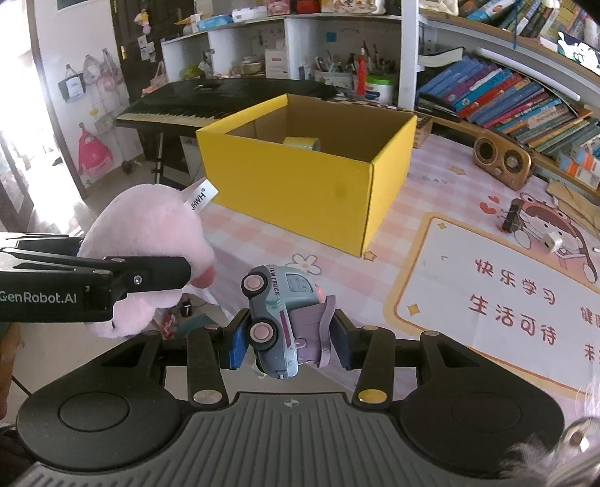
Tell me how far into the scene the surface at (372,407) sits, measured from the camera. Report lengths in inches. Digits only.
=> 2.1
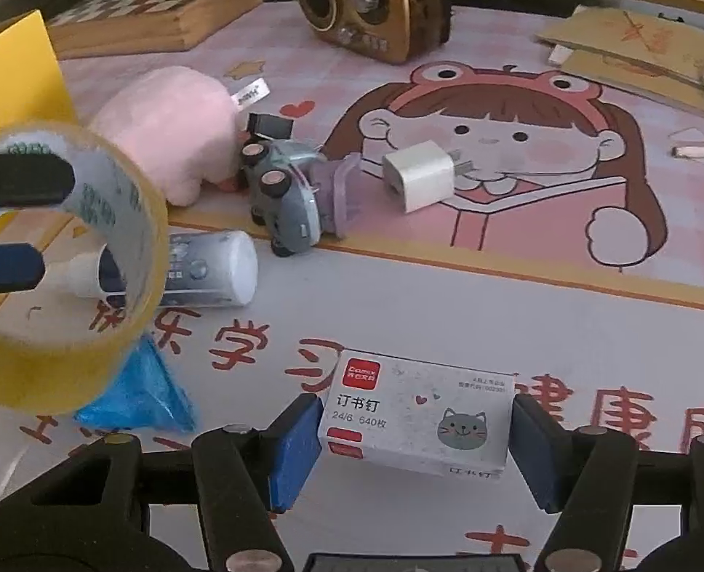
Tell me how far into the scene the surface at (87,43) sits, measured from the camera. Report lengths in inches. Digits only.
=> 20.8
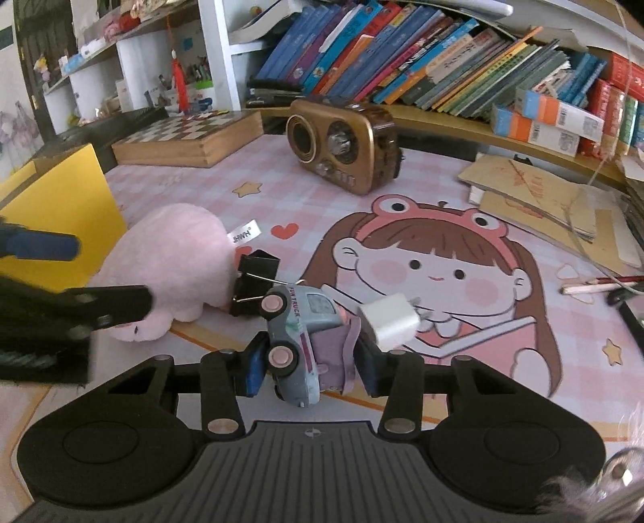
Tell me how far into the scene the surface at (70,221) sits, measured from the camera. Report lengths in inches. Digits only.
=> 8.4
